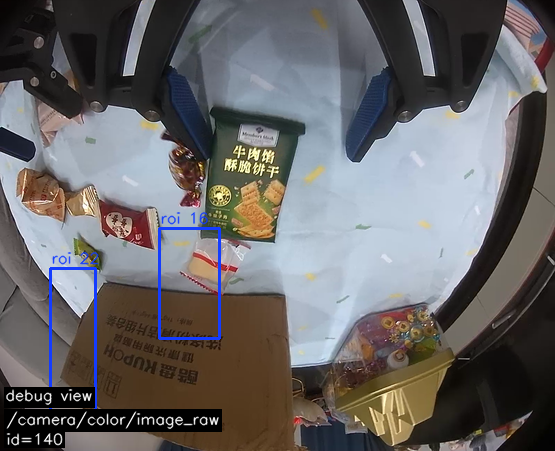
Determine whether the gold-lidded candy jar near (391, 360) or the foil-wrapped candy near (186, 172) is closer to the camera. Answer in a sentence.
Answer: The foil-wrapped candy is closer to the camera.
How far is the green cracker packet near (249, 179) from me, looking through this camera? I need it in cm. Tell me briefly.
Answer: 11.4 centimeters.
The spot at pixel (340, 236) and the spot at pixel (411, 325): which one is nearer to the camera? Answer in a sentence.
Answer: The spot at pixel (340, 236) is the nearer one.
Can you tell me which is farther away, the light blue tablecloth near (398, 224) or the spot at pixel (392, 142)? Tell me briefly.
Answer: The light blue tablecloth near (398, 224).
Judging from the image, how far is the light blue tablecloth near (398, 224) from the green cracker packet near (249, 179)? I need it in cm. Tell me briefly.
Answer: Looks like 12.1 centimeters.
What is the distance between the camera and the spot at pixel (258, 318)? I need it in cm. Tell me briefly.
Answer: Depth: 16.6 centimeters.
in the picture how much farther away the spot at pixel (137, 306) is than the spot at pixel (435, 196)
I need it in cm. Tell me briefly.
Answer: About 3.1 centimeters further away.
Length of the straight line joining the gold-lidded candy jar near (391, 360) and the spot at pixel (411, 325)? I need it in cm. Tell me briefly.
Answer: Around 5.5 centimeters, point to point.
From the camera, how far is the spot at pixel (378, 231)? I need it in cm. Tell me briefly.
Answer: Depth: 15.5 centimeters.
